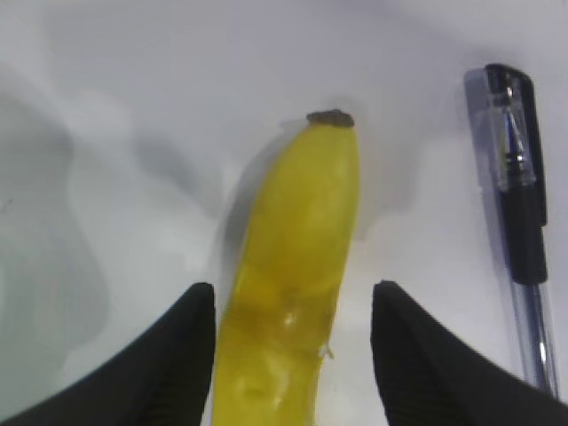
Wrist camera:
Image up/down needed from the gripper axis for the pen = up
lateral correction for the pen = right
alignment offset from the tool axis to the banana (millimeters; positive means right and up) = 1, 9
the pen along-axis offset from the jaw tips (millimeters) = 23
